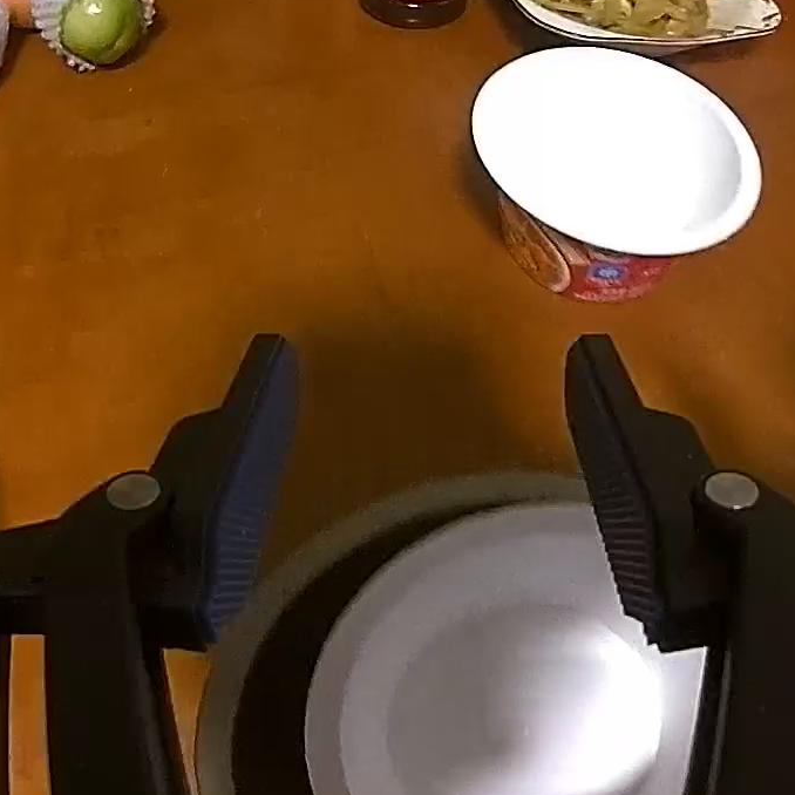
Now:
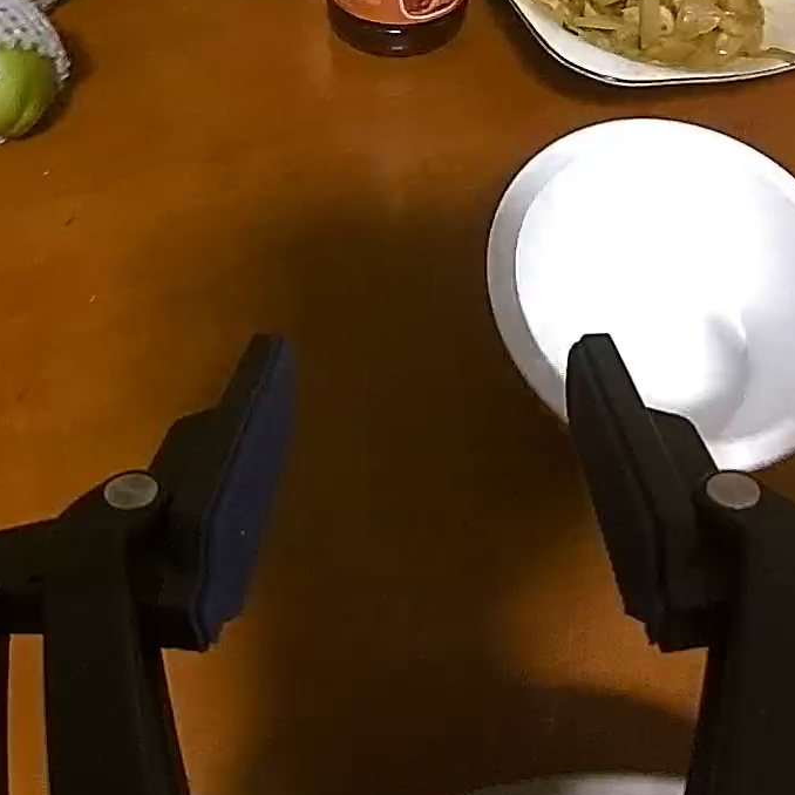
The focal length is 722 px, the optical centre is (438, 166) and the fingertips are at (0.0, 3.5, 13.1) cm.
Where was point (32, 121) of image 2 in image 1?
[122, 50]
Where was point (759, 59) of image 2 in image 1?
[699, 36]
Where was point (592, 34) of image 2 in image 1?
[565, 14]
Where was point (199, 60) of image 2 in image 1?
[255, 23]
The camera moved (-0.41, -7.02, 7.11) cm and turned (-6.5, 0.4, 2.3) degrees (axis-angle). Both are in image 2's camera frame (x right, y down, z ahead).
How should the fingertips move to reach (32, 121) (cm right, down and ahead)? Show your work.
Match in image 1: (122, 50)
Lens distortion: significant, but it mostly cancels in the depth
Corrected for the turn = (122, 50) rotated by (6.5, -0.4, -2.3) degrees = (102, -23)
Shift in y = -23 − 121 = -144 px
Pixels from centre = -23 − 166 = -189 px
Depth = (focal length × move down − pixels from centre × move ahead) ÷ shift = (722 × (-7.02) − (-189) × 7.11) ÷ (-144) = (-5068.44 − (-1343.79)) ÷ (-144) = -3724.65 ÷ (-144) = 25.9 cm
Right of the camera ≈ -16.5 cm
Down from the camera ≈ -1.8 cm
Offset = (right, down, depth) − fingertips = (-16.5, -1.8, 25.9) − (0.0, 3.5, 13.1) = (-16.5, -5.3, 12.8) cm
If I closed now, would that point be between the fingertips? no
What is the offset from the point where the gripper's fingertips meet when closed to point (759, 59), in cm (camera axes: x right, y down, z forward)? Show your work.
Match in image 1: (699, 36)
Lens distortion: significant, but it mostly cancels in the depth
Corrected for the turn = (699, 36) rotated by (6.5, -0.4, -2.3) degrees = (693, -61)
Shift in y = -61 − 59 = -120 px
Pixels from centre = -61 − 166 = -227 px
Depth = (focal length × move down − pixels from centre × move ahead) ÷ shift = (722 × (-7.02) − (-227) × 7.11) ÷ (-120) = (-5068.44 − (-1613.97)) ÷ (-120) = -3454.47 ÷ (-120) = 28.8 cm
Right of the camera ≈ 13.9 cm
Down from the camera ≈ -4.6 cm
Offset = (right, down, depth) − fingertips = (13.9, -4.6, 28.8) − (0.0, 3.5, 13.1) = (13.9, -8.1, 15.7) cm
If I closed now, would that point be between the fingertips? no
